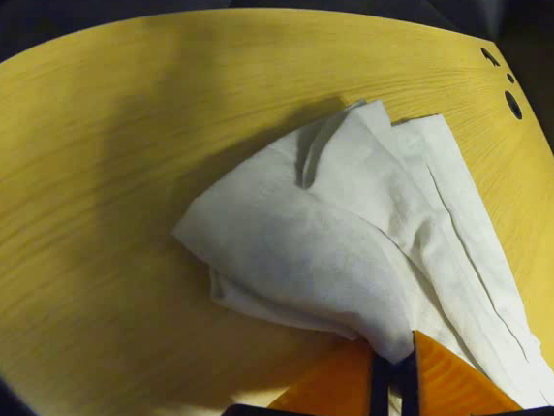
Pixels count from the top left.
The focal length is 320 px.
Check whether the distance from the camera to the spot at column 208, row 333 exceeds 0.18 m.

No.

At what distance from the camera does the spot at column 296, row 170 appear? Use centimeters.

~12.1 cm.

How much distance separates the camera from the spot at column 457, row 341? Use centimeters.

~14.3 cm.

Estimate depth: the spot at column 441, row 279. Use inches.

~5.8 in.

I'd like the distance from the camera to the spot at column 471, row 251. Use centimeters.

~17.1 cm.

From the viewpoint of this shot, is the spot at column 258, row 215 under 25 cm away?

Yes.

